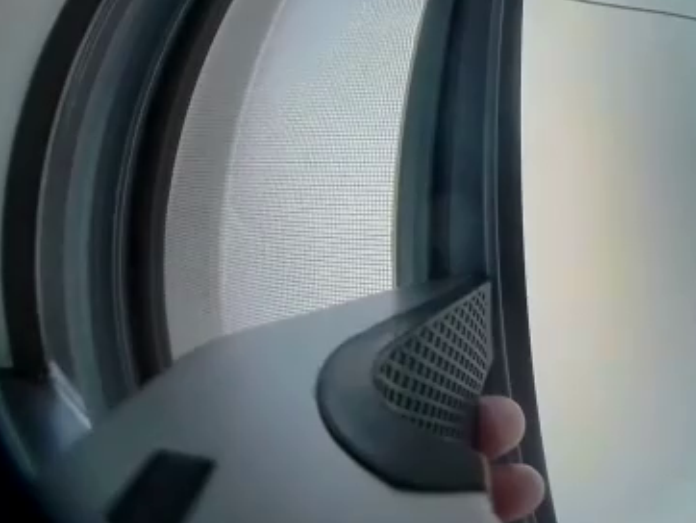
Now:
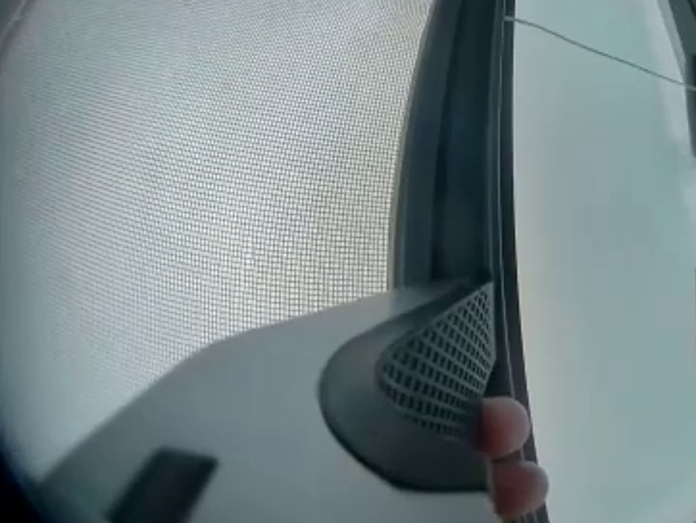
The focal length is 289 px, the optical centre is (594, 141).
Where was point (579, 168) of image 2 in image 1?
out of view
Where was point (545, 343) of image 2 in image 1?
out of view
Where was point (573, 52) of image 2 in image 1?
out of view
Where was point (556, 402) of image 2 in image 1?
out of view
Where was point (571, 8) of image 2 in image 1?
out of view
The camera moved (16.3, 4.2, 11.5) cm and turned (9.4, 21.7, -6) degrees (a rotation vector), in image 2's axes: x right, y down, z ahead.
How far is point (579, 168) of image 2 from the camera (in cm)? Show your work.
Same point in image 1: out of view, so can't triangulate
Depth ~ 23.7 cm
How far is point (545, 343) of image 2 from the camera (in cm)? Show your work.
Same point in image 1: out of view, so can't triangulate
Depth ~ 16.3 cm
